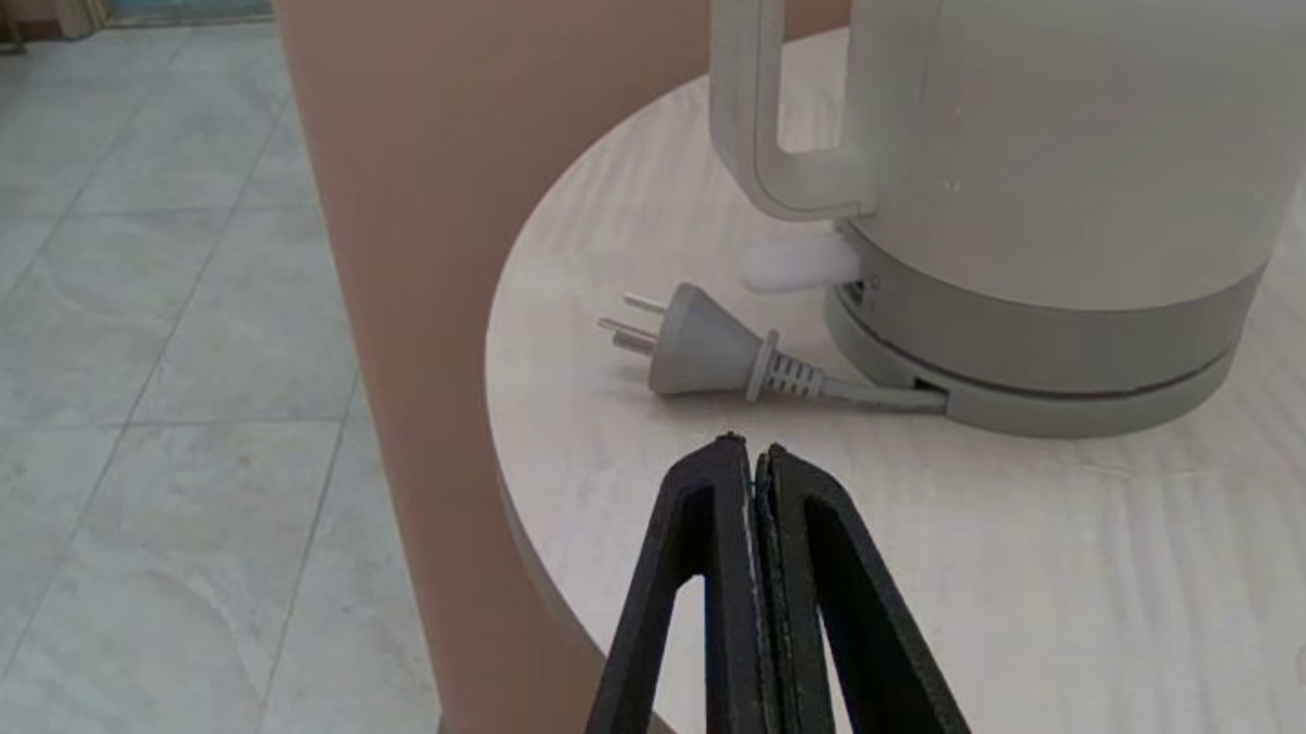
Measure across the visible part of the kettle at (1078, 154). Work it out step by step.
True span ≈ 15.7 cm
Edge pixels: (720, 154), (1305, 154)
Span in the image = 1305 - 720 = 585 px
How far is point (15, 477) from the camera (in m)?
1.431
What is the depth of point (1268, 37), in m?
0.280
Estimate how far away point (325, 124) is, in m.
0.658
